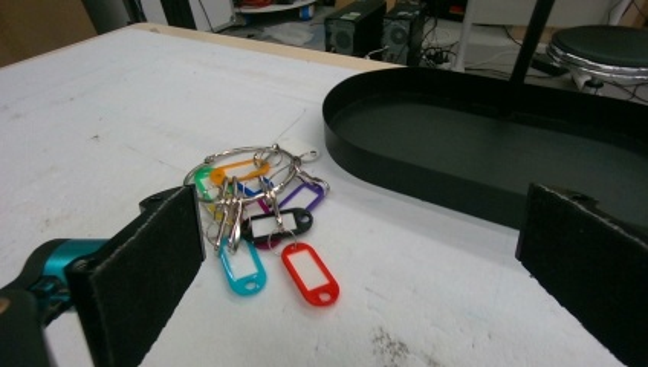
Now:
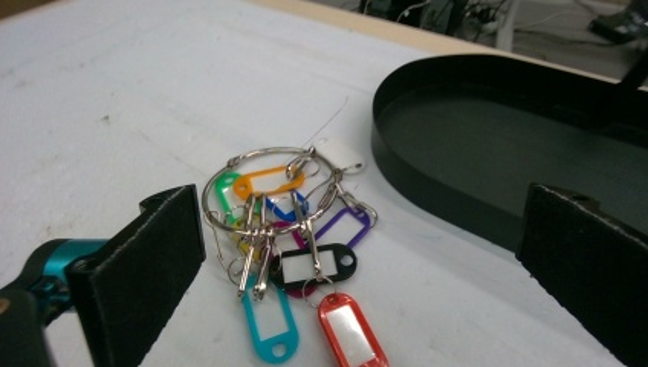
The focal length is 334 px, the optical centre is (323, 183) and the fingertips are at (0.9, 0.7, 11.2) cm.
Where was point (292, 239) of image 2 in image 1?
[259, 206]
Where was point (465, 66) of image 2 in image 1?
[397, 78]
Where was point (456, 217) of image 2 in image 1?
[392, 183]
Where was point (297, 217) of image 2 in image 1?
[263, 192]
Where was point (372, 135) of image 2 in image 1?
[325, 133]
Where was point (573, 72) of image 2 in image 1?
[480, 75]
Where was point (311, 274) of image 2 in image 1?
[275, 230]
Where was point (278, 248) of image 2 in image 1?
[248, 213]
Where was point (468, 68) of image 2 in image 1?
[400, 79]
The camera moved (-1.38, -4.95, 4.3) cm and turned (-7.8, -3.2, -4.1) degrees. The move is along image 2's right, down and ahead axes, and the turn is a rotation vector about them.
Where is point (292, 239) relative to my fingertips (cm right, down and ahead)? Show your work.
Match in image 1: (259, 206)
Lens distortion: small
With the camera's turn undone = (259, 206) rotated by (7.8, 3.2, 4.1) degrees = (278, 157)
Shift in y = 157 - 239 = -82 px
Pixels from centre = 157 - 183 = -26 px
Depth = (focal length · move down - pixels from centre · move ahead) / shift = (334 · (-4.95) - (-26) · 4.3) / (-82) = (-1653.3 - (-111.8)) / (-82) = -1541.5 / (-82) = 18.8 cm
Right of the camera = (x - centre x) · depth / focal length = (292 - 323) · 18.8 / 334 = -1.7 cm
Down from the camera = (y - centre y) · depth / focal length = (239 - 183) · 18.8 / 334 = 3.2 cm
Offset = (right, down, depth) - fingertips = (-1.7, 3.2, 18.8) - (0.9, 0.7, 11.2) = (-2.6, 2.5, 7.6) cm
Is that point where the fingertips would close? no
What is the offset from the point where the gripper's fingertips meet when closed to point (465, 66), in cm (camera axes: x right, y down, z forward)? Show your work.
Match in image 1: (397, 78)
Lens distortion: small
With the camera's turn undone = (397, 78) rotated by (7.8, 3.2, 4.1) degrees = (431, 30)
Shift in y = 30 - 66 = -36 px
Pixels from centre = 30 - 183 = -153 px
Depth = (focal length · move down - pixels from centre · move ahead) / shift = (334 · (-4.95) - (-153) · 4.3) / (-36) = (-1653.3 - (-657.9)) / (-36) = -995.4 / (-36) = 27.6 cm
Right of the camera = (x - centre x) · depth / focal length = (465 - 323) · 27.6 / 334 = 11.7 cm
Down from the camera = (y - centre y) · depth / focal length = (66 - 183) · 27.6 / 334 = -9.7 cm
Offset = (right, down, depth) - fingertips = (11.7, -9.7, 27.6) - (0.9, 0.7, 11.2) = (10.8, -10.4, 16.4) cm
Is that point where the fingertips would close? no
